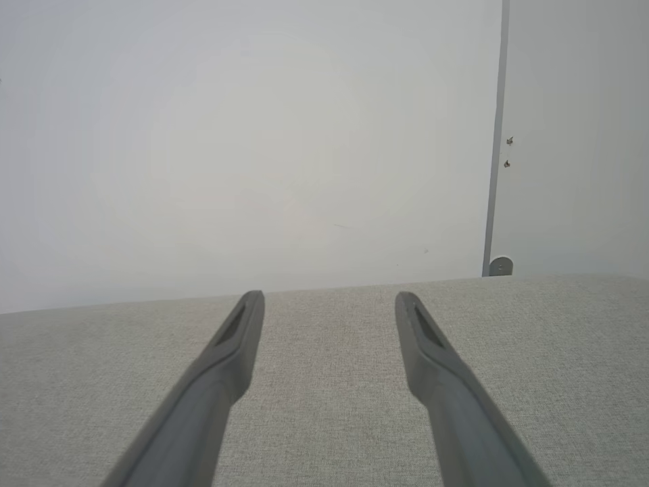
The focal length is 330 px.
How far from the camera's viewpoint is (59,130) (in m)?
0.573

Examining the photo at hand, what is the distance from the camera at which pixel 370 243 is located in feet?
2.033

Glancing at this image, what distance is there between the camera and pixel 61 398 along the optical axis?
305 mm

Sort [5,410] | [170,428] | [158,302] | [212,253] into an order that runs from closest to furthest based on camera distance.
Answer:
[170,428] → [5,410] → [158,302] → [212,253]

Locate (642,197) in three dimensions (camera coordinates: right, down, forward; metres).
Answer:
(0.574, -0.084, 0.584)

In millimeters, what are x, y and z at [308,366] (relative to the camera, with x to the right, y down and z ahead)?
(-15, 112, 298)

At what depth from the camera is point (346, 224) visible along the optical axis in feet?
2.002

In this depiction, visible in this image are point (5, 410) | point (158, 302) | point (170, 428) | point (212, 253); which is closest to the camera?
point (170, 428)

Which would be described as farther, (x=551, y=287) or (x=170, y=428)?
(x=551, y=287)

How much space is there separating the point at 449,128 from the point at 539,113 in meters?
0.160

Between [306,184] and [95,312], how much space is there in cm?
38.9

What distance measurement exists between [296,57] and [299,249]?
313 mm

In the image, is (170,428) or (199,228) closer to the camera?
(170,428)

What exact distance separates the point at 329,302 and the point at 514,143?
43.9 centimetres

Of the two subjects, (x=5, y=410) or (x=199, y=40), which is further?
(x=199, y=40)

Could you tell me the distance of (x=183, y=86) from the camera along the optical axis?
0.546 meters

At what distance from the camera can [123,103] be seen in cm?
55.7

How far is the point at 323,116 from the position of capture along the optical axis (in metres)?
0.551

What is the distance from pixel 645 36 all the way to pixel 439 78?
32.7cm

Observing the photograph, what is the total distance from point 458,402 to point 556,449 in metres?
0.204

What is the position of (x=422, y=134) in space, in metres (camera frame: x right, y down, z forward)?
(0.158, -0.177, 0.552)

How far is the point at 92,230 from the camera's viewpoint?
2.120ft

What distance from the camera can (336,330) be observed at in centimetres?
34.4
